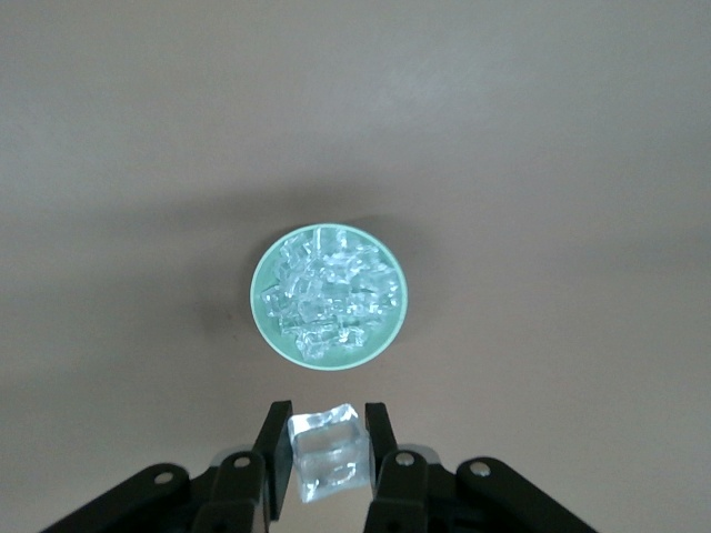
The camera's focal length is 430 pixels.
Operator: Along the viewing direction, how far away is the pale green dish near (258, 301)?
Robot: Approximately 372 millimeters.
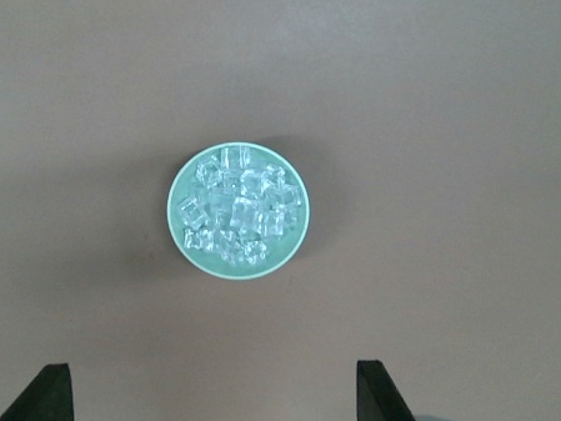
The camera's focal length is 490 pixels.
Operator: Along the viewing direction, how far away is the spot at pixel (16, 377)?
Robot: Approximately 547 millimeters.
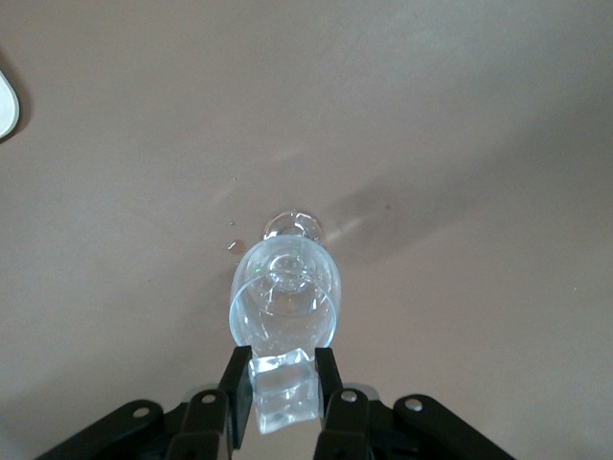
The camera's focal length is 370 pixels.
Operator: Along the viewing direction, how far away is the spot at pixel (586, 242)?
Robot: Approximately 411 millimeters.
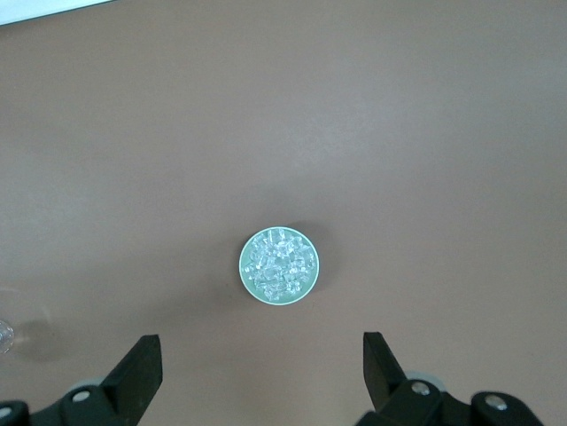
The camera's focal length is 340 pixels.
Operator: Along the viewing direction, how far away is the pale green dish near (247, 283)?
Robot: Approximately 582 millimeters.
